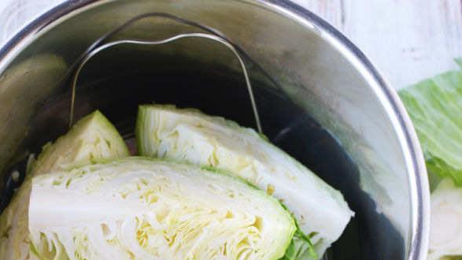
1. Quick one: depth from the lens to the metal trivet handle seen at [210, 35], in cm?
41.7 cm
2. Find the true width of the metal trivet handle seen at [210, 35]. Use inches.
4.1 in
